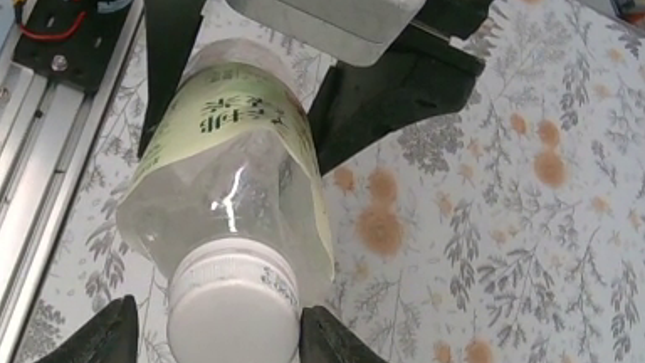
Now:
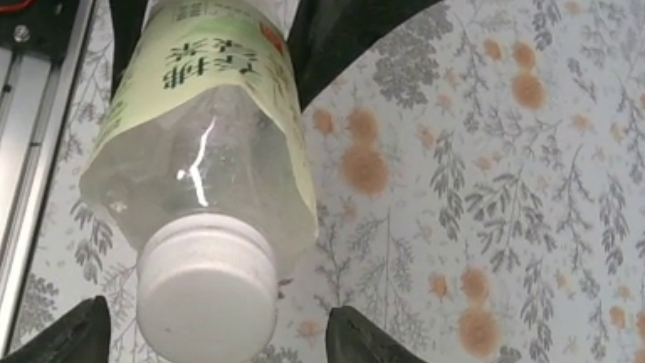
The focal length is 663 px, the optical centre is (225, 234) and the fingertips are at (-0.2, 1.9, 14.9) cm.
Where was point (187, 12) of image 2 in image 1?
[220, 76]
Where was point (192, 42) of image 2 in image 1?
[226, 98]
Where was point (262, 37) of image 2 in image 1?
[288, 103]
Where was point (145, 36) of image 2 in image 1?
[180, 94]
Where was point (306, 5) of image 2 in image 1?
[330, 82]
